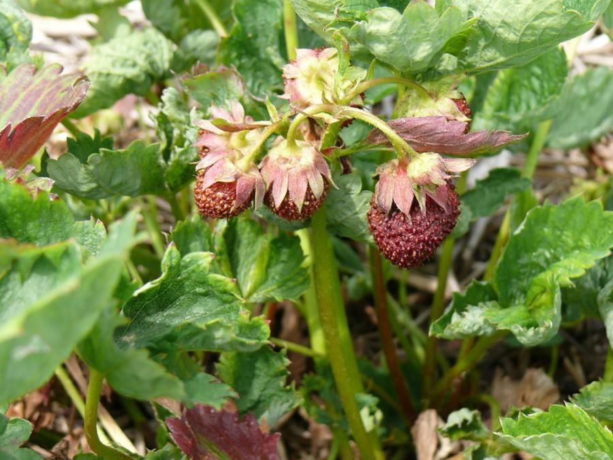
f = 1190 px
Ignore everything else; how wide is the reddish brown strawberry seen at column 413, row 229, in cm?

It's about 1.9 centimetres across.

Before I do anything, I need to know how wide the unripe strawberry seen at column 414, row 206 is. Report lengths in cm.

About 1.9 centimetres.

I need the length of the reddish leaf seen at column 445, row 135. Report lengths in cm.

About 3.2 centimetres, I think.

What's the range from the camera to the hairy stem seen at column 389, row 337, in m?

It's about 0.335 metres away.

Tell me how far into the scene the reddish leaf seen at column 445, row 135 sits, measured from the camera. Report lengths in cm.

Somewhere near 25.1 centimetres.

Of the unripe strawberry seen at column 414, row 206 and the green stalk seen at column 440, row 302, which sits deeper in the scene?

Looks like the green stalk.

